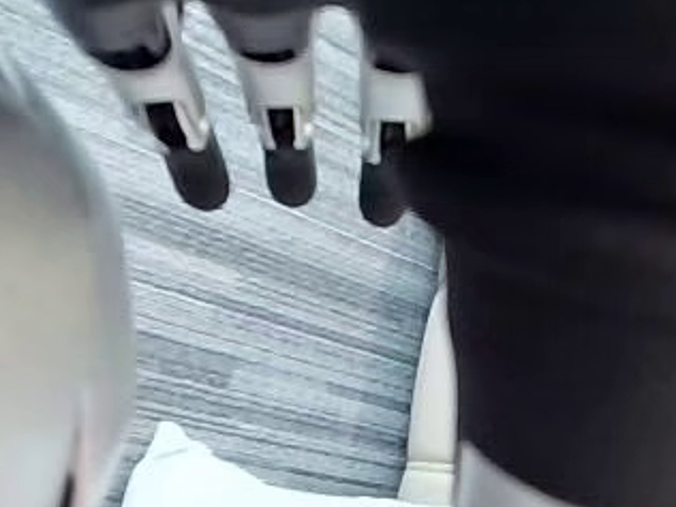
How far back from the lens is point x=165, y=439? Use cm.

55.1 centimeters

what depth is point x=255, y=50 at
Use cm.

12.7 centimeters

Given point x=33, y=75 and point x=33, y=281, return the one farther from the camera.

Point x=33, y=75

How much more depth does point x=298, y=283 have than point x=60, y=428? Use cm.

53.1 centimeters

